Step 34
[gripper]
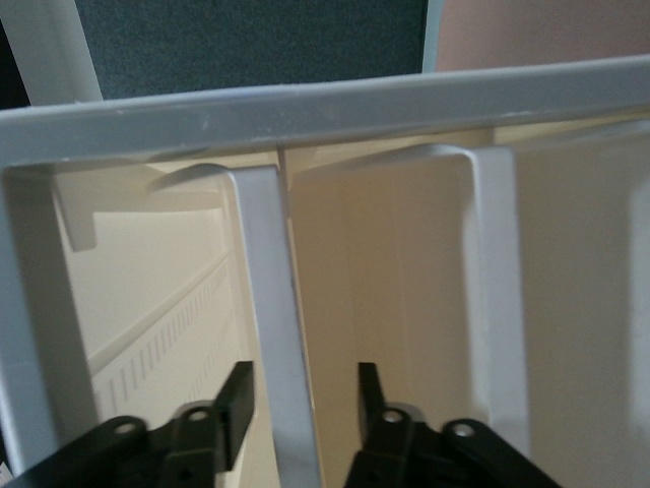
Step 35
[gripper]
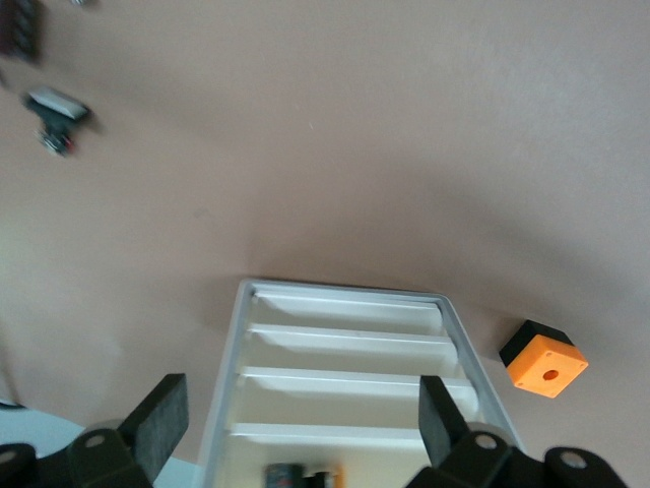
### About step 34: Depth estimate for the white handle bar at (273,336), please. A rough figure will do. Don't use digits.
Eleven centimetres

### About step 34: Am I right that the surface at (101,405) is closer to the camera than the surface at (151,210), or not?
Yep

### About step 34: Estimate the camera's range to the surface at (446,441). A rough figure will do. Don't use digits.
Eleven centimetres

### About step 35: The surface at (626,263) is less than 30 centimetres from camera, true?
Nope

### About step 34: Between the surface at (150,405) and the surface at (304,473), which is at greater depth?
The surface at (150,405)

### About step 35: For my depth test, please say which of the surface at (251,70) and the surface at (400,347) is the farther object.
The surface at (400,347)

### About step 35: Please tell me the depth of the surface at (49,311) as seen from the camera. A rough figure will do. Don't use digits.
Fifty-seven centimetres

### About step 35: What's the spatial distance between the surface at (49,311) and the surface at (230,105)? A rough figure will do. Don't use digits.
Forty-two centimetres

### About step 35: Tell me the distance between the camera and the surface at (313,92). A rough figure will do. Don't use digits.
Forty-two centimetres

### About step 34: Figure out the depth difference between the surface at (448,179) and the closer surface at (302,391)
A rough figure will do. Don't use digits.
Two centimetres

